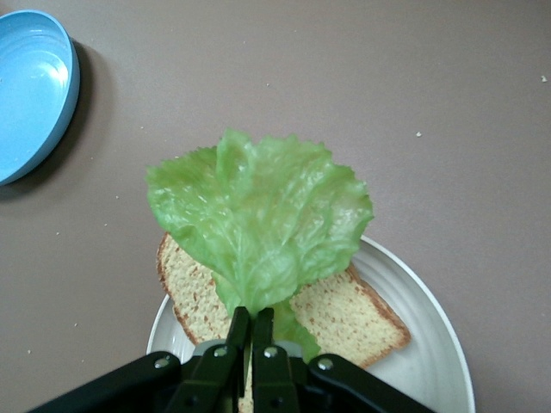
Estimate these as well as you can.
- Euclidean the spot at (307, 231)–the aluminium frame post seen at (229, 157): Not visible.
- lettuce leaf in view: Y.
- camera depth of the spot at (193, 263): 20.6 centimetres.
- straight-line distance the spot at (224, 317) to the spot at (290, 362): 8.7 centimetres.
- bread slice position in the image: (344, 314)
